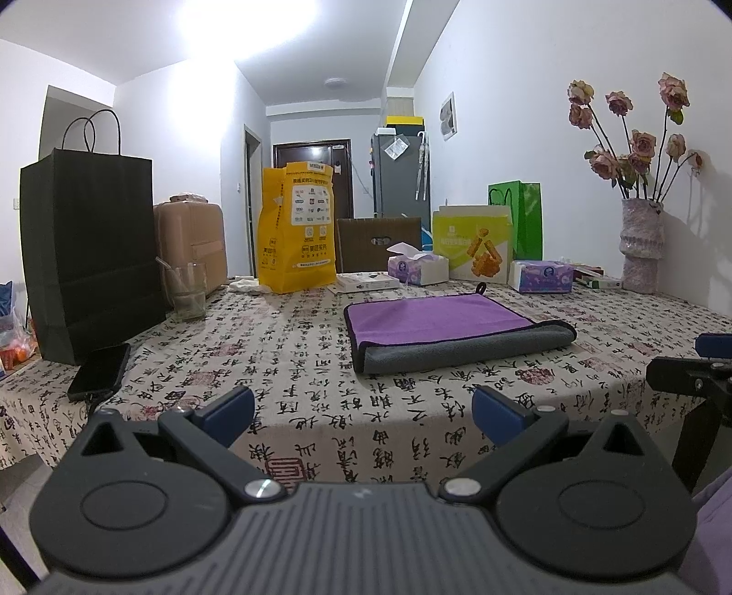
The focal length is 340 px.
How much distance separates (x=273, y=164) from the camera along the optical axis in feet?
15.61

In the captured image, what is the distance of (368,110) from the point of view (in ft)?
14.36

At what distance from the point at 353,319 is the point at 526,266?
401 mm

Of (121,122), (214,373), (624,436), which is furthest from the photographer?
(121,122)

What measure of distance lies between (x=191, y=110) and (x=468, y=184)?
8.378ft

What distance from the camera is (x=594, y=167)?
587 millimetres

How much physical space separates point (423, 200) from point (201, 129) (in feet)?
7.47

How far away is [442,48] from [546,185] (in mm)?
1905

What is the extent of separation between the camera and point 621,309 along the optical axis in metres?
0.54

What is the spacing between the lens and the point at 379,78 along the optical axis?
349.8cm

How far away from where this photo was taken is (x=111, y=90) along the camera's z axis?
2.30 metres

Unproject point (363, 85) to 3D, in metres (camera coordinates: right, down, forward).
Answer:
(-0.004, -2.811, 3.744)

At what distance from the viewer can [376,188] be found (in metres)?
3.33

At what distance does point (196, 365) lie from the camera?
0.38 metres

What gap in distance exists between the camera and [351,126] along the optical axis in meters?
4.58

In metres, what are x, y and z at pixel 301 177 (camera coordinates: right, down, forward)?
(-0.142, -0.286, 0.725)

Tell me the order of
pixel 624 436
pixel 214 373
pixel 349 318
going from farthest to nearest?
pixel 349 318, pixel 214 373, pixel 624 436

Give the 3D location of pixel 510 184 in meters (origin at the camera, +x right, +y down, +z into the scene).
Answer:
(0.397, -0.327, 0.826)

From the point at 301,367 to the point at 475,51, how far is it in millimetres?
2237

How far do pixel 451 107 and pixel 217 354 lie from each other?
257.0cm

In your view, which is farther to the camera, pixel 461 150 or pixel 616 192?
pixel 461 150

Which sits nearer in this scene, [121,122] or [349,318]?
[349,318]
